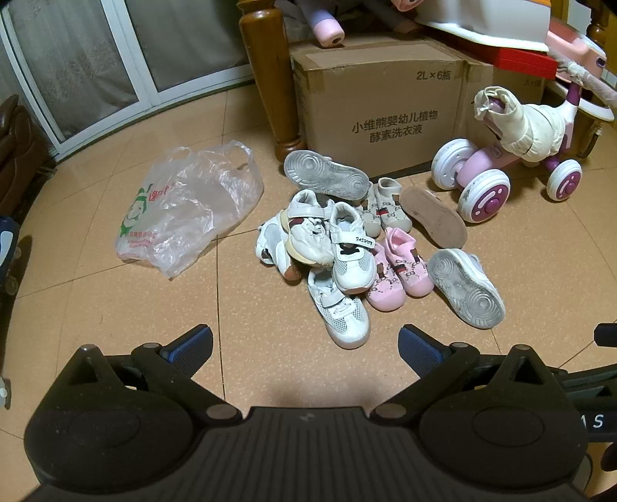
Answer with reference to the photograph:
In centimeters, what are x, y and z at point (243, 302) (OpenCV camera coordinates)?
(-11.8, 8.5, 53.8)

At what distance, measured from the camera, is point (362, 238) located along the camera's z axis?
0.454m

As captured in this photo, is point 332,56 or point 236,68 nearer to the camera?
point 332,56

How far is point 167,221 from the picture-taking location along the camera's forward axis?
1.908ft

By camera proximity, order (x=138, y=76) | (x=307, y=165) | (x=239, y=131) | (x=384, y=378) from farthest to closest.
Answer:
1. (x=138, y=76)
2. (x=239, y=131)
3. (x=307, y=165)
4. (x=384, y=378)

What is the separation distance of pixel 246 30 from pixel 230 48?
98.3cm

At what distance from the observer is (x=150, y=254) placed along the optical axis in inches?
22.38

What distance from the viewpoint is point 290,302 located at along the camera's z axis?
52.7 cm

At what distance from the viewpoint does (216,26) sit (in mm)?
1018

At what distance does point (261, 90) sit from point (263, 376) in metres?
0.553

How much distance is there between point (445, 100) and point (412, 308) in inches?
17.91

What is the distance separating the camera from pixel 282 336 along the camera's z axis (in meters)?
0.489

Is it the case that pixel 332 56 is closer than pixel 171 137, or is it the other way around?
pixel 332 56

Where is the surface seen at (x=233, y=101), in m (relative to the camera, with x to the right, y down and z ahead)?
(-0.318, -0.678, 1.101)

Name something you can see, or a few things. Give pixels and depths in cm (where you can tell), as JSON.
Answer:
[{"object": "cardboard box", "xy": [385, 108], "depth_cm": 51.4}, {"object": "white mesh sneaker", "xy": [341, 309]}, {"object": "wooden post", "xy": [269, 73], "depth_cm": 48.7}, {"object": "crumpled clear plastic bag", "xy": [185, 210]}, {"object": "pink ride-on toy", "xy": [477, 166], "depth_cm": 50.9}, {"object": "brown sole", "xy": [433, 222], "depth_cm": 53.6}]

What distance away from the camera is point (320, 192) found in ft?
1.855

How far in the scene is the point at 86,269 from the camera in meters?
0.649

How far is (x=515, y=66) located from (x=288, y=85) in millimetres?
519
